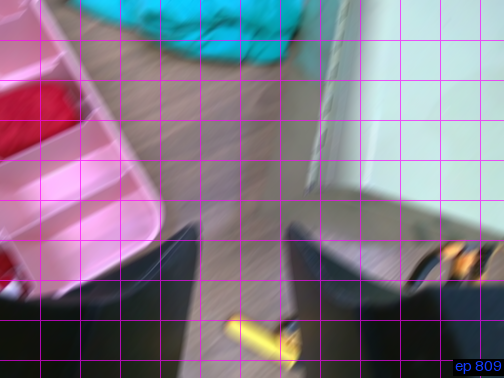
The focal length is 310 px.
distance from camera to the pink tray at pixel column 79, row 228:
315 millimetres.
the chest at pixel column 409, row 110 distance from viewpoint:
182 millimetres.
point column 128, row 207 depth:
328 millimetres.
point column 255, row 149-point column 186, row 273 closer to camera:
Point column 186, row 273.
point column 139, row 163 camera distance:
341 millimetres.
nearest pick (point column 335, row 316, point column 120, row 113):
Point column 335, row 316.
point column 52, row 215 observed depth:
257 millimetres.
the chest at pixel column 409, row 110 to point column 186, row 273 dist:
157 millimetres.
